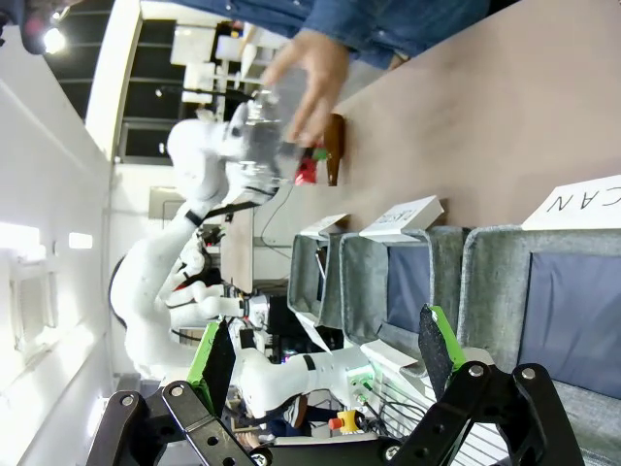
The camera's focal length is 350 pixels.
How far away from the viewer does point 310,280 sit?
105.3 cm, roughly.
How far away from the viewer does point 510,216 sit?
44.0 cm, roughly.
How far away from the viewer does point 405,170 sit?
67.8 cm, roughly.
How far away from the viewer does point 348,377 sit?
97.3 cm, roughly.
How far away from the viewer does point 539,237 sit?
37.5 cm, roughly.
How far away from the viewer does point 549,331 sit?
36.4 cm, roughly.
